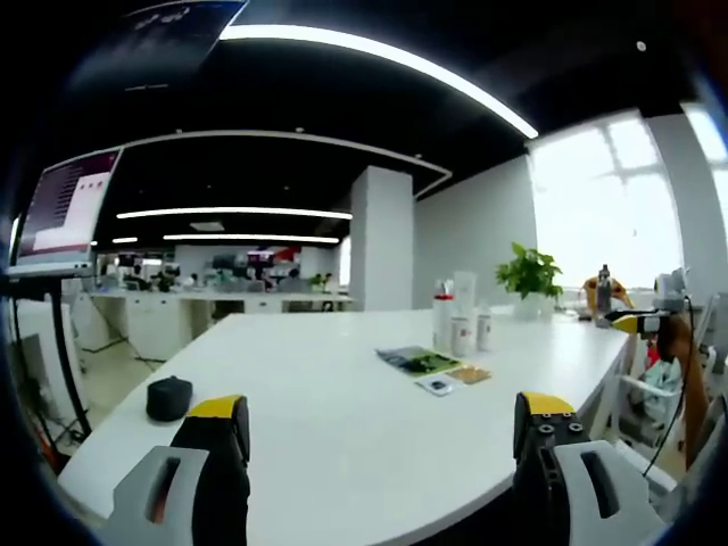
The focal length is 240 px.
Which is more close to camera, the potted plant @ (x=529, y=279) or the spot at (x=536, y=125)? The potted plant @ (x=529, y=279).
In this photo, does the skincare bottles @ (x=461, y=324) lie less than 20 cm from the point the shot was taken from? No.
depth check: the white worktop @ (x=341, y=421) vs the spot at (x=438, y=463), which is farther The white worktop @ (x=341, y=421).
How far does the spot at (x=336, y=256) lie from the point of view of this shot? Around 531.6 cm.
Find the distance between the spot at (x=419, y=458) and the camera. Around 17.0 cm.
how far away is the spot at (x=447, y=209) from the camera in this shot Around 366.5 cm.
